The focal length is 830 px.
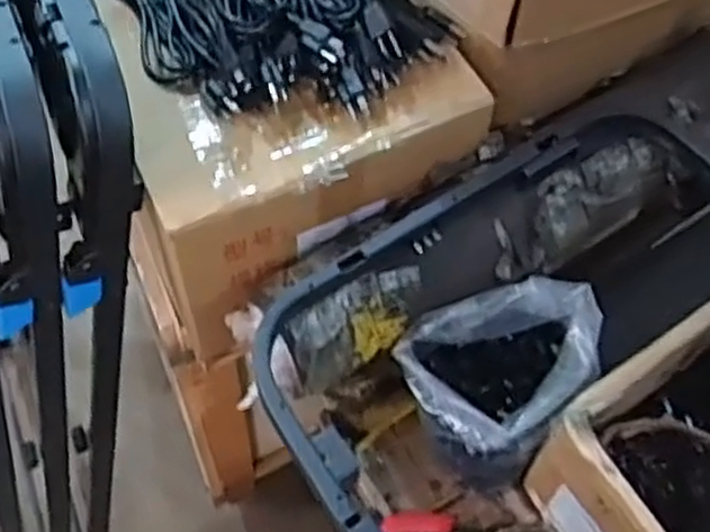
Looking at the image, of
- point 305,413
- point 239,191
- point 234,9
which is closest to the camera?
point 239,191

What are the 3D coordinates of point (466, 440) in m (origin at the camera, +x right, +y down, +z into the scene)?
(0.098, 0.147, 0.782)

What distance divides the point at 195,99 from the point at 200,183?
0.396 feet

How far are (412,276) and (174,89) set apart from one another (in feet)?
0.971

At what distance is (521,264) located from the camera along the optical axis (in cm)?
83.6

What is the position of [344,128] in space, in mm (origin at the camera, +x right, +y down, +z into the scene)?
(-10, -132, 771)

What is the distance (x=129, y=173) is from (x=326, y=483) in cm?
29.2

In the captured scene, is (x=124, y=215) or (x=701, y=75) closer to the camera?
(x=124, y=215)

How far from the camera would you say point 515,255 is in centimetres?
83.2

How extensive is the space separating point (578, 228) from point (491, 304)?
130mm

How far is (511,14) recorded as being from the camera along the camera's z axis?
0.774 m

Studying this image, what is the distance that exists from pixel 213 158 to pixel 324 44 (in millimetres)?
151

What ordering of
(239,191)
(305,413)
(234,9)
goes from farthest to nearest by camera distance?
(305,413) → (234,9) → (239,191)

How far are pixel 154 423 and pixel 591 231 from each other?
866 millimetres

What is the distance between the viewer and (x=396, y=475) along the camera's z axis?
933 millimetres

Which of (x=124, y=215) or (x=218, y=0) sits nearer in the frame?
(x=124, y=215)

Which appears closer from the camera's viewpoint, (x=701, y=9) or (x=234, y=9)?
(x=234, y=9)

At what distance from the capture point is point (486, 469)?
83.7 centimetres

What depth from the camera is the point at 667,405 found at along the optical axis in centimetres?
89.2

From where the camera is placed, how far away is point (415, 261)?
78.0cm

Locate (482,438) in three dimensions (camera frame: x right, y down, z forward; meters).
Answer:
(0.112, 0.145, 0.781)

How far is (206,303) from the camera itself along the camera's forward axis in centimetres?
82.6

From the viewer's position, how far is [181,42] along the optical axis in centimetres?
80.7
